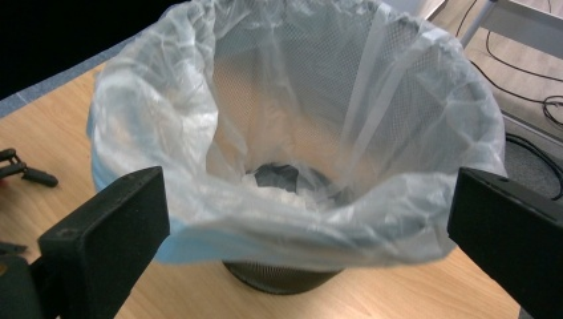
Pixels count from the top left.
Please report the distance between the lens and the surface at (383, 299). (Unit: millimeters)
365 mm
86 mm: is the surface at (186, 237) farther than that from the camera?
Yes
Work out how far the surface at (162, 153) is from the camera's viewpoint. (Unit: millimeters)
151 mm
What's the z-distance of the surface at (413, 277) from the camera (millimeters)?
383 mm
